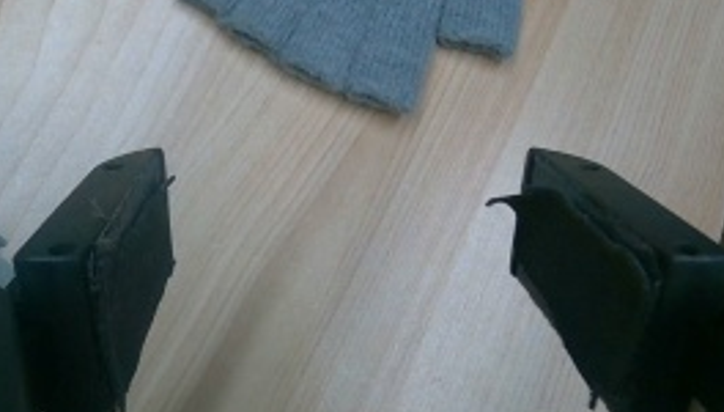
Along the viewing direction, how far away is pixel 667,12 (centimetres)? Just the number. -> 25.0
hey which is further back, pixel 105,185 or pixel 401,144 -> pixel 401,144
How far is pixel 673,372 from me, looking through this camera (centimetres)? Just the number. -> 8.0
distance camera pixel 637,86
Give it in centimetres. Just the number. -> 23.5
